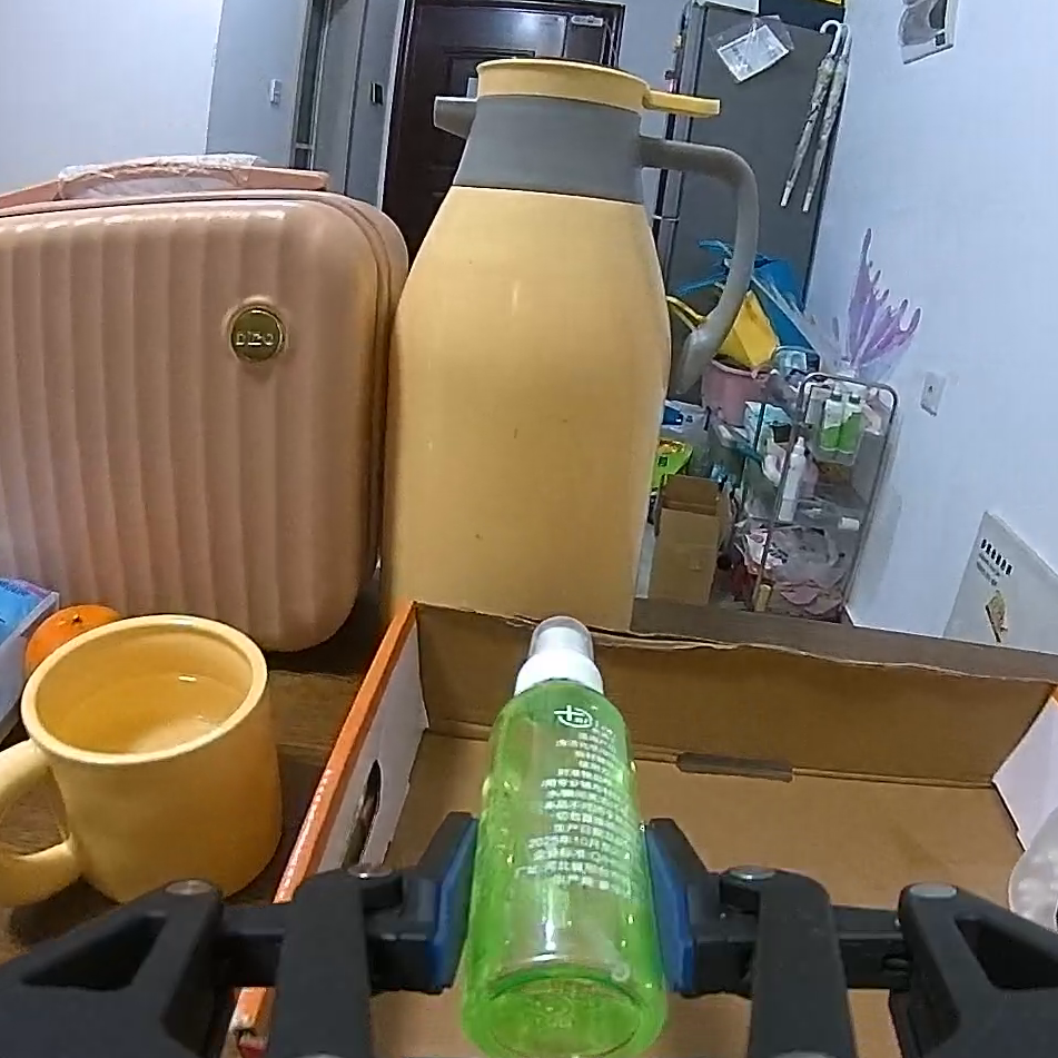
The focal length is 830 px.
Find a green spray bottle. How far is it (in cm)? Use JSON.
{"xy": [561, 866], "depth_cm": 12.6}
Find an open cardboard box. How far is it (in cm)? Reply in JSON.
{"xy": [744, 694], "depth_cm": 38.3}
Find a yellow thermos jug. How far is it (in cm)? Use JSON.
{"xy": [531, 378], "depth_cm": 35.7}
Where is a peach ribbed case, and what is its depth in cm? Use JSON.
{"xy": [124, 391], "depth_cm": 34.4}
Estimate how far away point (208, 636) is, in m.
0.314
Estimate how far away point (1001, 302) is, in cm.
136.9
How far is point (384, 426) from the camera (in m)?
0.397
